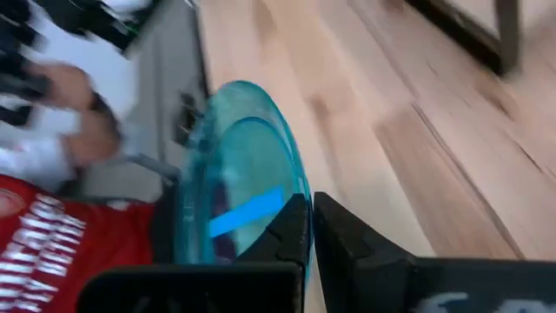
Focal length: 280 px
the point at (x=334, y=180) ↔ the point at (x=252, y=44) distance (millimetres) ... 232
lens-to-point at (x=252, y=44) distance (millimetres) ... 380
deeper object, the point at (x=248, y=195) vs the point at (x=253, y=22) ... point at (x=253, y=22)
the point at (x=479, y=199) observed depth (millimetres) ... 180
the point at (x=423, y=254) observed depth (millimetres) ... 193
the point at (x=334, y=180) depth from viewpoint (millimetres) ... 250
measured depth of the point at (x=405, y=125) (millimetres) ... 222
